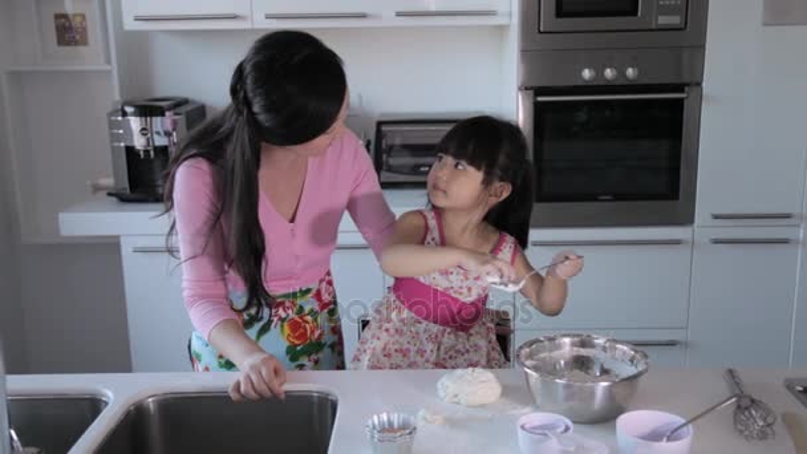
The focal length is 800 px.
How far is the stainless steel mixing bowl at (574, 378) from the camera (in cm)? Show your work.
Edges: (517, 363), (648, 363)
Physical span ~ 20.2 cm
Apparent span = 648 - 517 = 131 px
Depth = focal length * physical span / apparent span = 800 * 20.2 / 131 = 123.4 cm
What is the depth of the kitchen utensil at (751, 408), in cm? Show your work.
Edges: (725, 377), (775, 431)
Physical span ~ 10.3 cm
Apparent span = sqrt((775 - 725)**2 + (431 - 377)**2) = 74 px
Depth = focal length * physical span / apparent span = 800 * 10.3 / 74 = 111.4 cm
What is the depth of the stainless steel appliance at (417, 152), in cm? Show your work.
Edges: (377, 121), (460, 120)
Physical span ~ 28.1 cm
Apparent span = sqrt((460 - 377)**2 + (121 - 120)**2) = 83 px
Depth = focal length * physical span / apparent span = 800 * 28.1 / 83 = 270.8 cm
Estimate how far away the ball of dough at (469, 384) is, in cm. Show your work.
Edges: (436, 390), (501, 385)
Physical span ~ 9.8 cm
Apparent span = sqrt((501 - 436)**2 + (390 - 385)**2) = 65 px
Depth = focal length * physical span / apparent span = 800 * 9.8 / 65 = 120.6 cm
